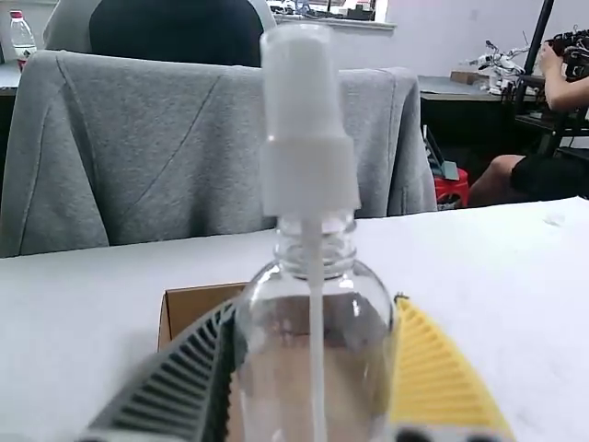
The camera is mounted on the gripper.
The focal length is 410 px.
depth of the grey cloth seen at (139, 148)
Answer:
50.3cm
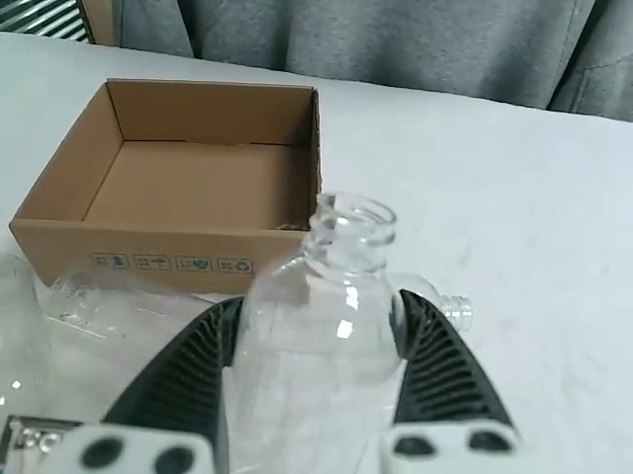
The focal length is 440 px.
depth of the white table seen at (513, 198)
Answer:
33.8cm
